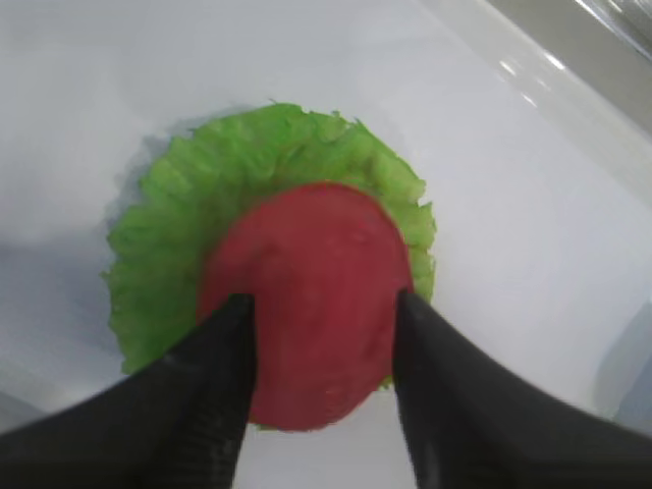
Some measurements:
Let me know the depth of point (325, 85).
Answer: Maybe 193 millimeters.
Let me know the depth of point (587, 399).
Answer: Maybe 237 millimeters.
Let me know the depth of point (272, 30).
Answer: Maybe 187 millimeters.
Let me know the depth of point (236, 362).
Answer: Maybe 99 millimeters.
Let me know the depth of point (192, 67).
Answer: Maybe 182 millimeters.
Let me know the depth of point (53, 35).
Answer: Maybe 171 millimeters.
